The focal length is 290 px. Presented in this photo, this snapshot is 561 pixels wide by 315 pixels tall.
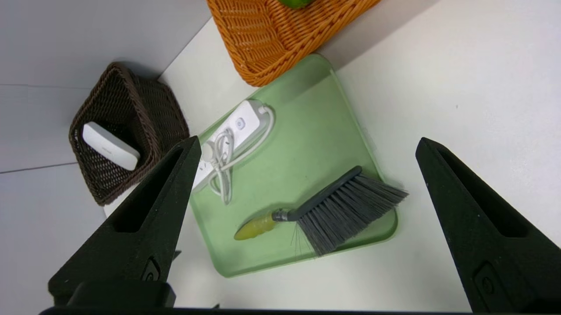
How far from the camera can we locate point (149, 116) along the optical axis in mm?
472

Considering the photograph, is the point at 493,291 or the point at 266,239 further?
the point at 266,239

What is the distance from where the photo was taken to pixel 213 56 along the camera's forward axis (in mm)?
496

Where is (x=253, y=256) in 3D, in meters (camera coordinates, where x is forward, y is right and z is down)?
(0.506, -0.053, 0.173)

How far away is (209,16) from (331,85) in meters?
0.26

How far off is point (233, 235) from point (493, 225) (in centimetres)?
49.3

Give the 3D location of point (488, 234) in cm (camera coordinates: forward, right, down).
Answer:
(7.1, 5.2, 1.9)

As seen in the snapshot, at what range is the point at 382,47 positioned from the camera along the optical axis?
1.109 ft

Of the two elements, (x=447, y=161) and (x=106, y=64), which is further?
(x=106, y=64)

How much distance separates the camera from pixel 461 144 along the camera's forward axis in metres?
0.30

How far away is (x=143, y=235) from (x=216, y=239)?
0.52 metres

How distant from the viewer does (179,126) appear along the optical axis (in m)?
0.54

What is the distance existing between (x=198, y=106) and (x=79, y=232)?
0.55 meters

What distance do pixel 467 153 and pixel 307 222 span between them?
211mm

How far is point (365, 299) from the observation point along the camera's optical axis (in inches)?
15.55

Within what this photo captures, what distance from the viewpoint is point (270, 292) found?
0.50m

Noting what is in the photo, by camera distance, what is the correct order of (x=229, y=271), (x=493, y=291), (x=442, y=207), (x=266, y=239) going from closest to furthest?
1. (x=493, y=291)
2. (x=442, y=207)
3. (x=266, y=239)
4. (x=229, y=271)

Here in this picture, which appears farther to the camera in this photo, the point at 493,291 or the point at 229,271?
the point at 229,271

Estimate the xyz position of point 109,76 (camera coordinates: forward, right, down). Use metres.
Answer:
(0.496, -0.305, -0.146)

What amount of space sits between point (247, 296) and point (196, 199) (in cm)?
21.2

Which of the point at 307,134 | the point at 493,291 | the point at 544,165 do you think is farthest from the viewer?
the point at 307,134

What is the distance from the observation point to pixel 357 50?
35.5 centimetres

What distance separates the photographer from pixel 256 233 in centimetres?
46.5
